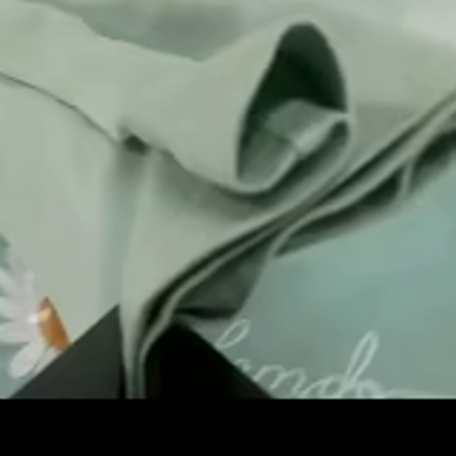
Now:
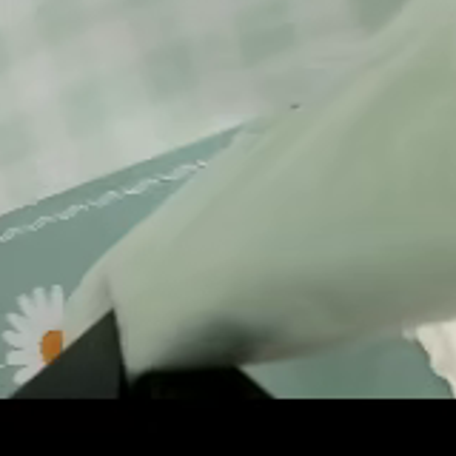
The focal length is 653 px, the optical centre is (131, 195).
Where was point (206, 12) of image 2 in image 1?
out of view
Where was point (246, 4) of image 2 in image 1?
out of view
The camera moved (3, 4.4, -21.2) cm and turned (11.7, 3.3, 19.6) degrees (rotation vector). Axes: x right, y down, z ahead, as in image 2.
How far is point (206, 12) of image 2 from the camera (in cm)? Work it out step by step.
Match in image 1: out of view, so can't triangulate
Estimated depth ~ 50.0 cm
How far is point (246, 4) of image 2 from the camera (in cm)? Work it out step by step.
Match in image 1: out of view, so can't triangulate
Estimated depth ~ 48.7 cm
